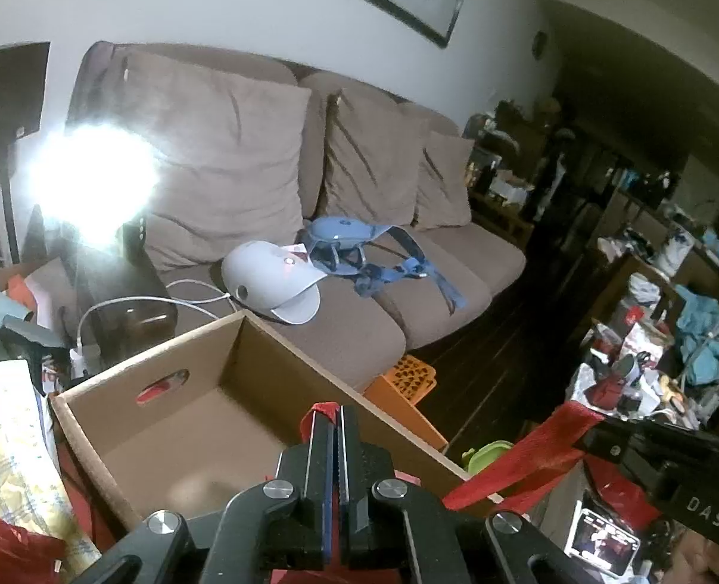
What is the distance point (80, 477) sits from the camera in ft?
0.90

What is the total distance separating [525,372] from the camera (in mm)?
1674

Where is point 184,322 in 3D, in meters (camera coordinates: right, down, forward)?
(-0.319, 0.053, 0.619)

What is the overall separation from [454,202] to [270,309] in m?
1.32

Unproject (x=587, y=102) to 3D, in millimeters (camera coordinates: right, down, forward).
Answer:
(2672, -2252, 3247)

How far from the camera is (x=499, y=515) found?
6.3 centimetres

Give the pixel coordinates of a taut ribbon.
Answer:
(520, 464)

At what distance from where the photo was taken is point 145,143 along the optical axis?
64.5cm

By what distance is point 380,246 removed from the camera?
3.870 feet

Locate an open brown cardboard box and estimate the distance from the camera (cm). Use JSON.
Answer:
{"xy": [145, 380], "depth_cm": 30.9}

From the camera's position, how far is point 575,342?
1.54 m

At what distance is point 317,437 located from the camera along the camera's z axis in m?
0.10

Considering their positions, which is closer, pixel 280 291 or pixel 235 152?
pixel 280 291

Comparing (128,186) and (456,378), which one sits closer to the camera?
(128,186)

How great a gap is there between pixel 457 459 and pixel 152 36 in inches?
62.91

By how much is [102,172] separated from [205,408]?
14.55 inches

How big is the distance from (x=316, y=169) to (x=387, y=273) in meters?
0.44

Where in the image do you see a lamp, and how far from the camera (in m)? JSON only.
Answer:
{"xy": [92, 184], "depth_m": 0.413}

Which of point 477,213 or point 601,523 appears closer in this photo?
point 601,523

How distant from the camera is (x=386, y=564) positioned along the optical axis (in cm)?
6.1
